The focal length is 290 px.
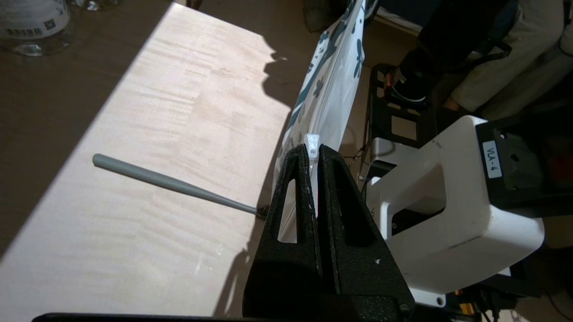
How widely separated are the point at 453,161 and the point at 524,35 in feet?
4.318

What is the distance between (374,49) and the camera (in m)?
1.509

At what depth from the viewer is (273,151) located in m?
0.316

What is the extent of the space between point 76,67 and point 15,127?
0.081 m

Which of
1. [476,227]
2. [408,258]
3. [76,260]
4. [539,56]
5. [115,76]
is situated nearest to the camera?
[76,260]

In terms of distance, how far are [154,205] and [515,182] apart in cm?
31.9

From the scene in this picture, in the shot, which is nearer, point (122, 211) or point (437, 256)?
point (122, 211)

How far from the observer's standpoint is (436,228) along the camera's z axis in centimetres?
31.5

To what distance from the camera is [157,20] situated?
34.9 cm

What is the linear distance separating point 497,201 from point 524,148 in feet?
0.223

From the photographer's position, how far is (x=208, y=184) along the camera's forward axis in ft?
0.913

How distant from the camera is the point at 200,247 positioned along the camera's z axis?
0.251 m

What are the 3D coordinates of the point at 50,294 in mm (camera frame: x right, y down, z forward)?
(-170, 93, 207)

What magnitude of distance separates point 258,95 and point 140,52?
0.452ft

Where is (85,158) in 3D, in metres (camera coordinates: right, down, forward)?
(-0.177, -0.006, 0.255)

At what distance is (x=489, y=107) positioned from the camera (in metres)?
1.548

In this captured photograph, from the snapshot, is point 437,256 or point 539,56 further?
point 539,56

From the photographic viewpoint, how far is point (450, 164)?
319mm

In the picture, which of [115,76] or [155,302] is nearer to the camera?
[155,302]

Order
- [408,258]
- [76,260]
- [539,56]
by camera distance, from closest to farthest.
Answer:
[76,260] < [408,258] < [539,56]

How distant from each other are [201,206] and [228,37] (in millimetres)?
227

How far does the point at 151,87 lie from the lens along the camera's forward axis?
0.306 m

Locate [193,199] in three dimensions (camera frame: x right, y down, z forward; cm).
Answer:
(-8.5, 3.1, 26.7)
